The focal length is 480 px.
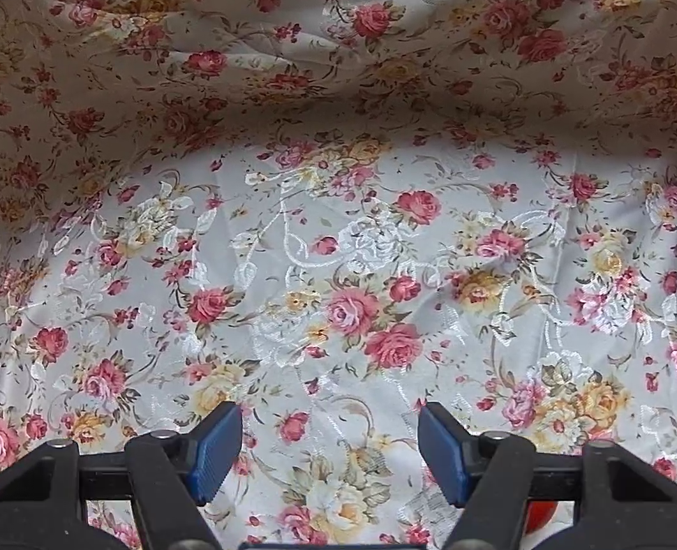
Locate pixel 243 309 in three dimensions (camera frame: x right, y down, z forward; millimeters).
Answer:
(-53, 19, 262)

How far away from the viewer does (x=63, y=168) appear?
1.090ft

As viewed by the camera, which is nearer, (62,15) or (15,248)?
(62,15)

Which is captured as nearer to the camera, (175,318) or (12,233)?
(175,318)

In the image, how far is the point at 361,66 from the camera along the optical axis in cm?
27.1

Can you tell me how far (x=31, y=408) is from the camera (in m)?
0.245

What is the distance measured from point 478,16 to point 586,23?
0.065m

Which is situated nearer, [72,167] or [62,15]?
[62,15]

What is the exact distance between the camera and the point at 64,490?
69 mm

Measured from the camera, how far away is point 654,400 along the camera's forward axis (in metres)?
0.212

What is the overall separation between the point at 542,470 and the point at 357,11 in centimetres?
25.7

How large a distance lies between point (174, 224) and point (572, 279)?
247 mm

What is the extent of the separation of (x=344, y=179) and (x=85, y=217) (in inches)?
7.44

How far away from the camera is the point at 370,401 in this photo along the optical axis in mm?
232

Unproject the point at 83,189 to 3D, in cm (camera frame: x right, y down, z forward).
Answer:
(-19.9, -6.9, 33.1)

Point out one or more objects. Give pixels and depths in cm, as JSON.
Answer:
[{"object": "tomato", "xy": [540, 514], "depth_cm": 17.9}]

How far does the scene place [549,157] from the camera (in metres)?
0.289

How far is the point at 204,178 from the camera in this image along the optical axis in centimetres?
30.9
